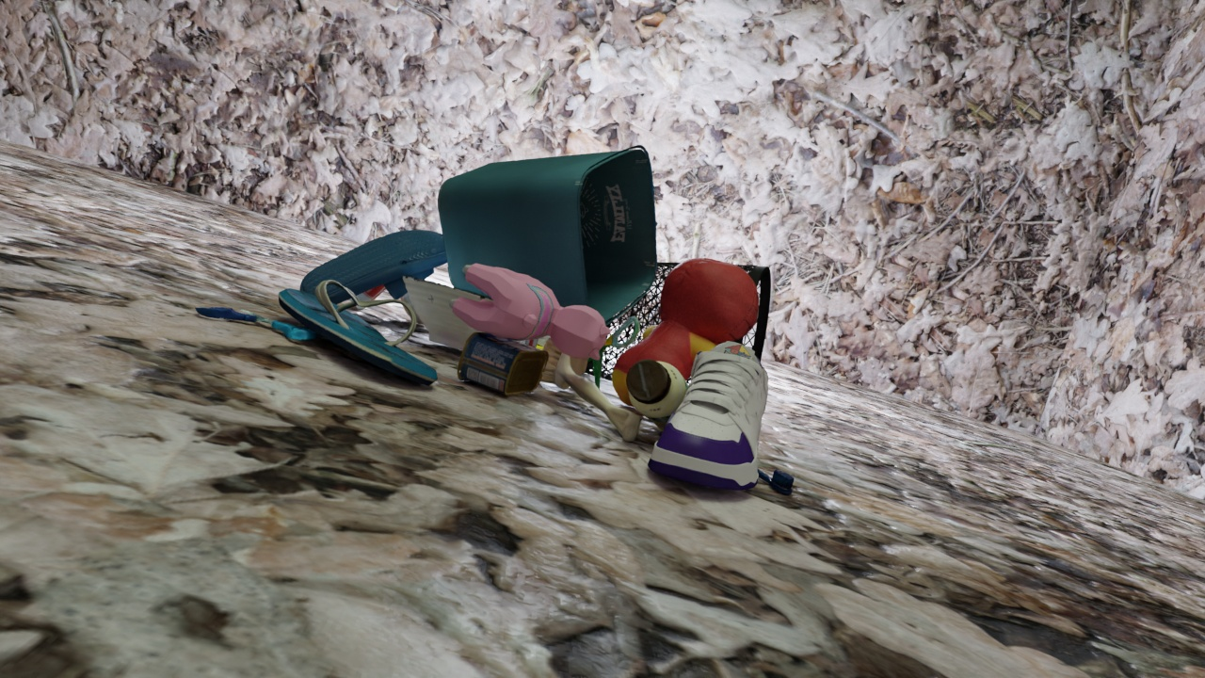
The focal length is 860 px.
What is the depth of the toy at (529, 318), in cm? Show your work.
Edges: (454, 301), (603, 345)
Physical size ≈ 16.4 cm
Size in the image = √((603 − 454)² + (345 − 301)²) = 155 px
Distance from the camera = focal length × physical size / size in the image = 860 × 16.4 / 155 = 91.0 cm
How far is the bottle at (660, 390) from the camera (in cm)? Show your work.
Edges: (626, 385), (687, 385)
Physical size ≈ 6.2 cm
Size in the image = 687 − 626 = 61 px
Distance from the camera = focal length × physical size / size in the image = 860 × 6.2 / 61 = 87.4 cm
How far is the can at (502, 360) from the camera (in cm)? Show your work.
Edges: (461, 354), (540, 380)
Physical size ≈ 8.9 cm
Size in the image = √((540 − 461)² + (380 − 354)²) = 83 px
Distance from the camera = focal length × physical size / size in the image = 860 × 8.9 / 83 = 92.2 cm
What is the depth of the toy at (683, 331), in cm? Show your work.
Edges: (718, 260), (632, 405)
Physical size ≈ 20.1 cm
Size in the image = √((718 − 632)² + (405 − 260)²) = 169 px
Distance from the camera = focal length × physical size / size in the image = 860 × 20.1 / 169 = 102.3 cm
